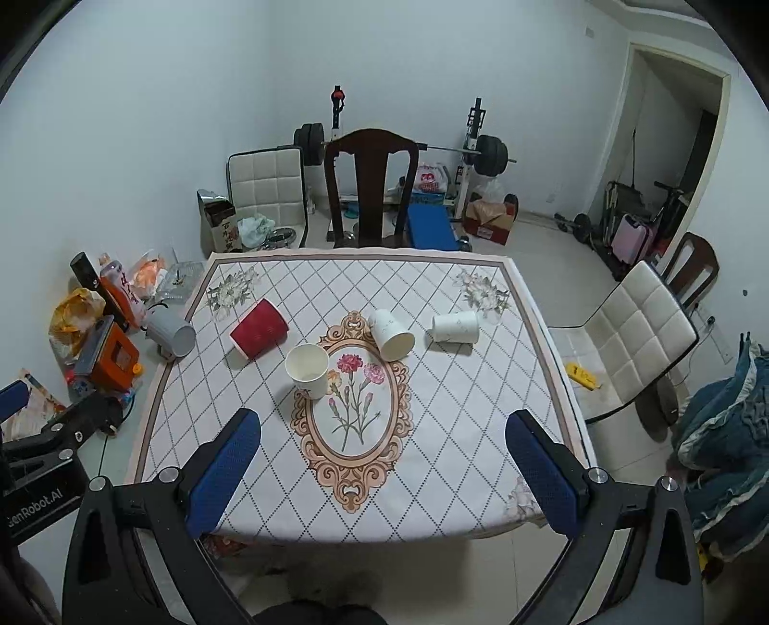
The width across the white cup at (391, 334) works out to 6.5 centimeters.
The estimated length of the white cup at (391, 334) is 10.6 centimeters.
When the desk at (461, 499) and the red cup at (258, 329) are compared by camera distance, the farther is the red cup.
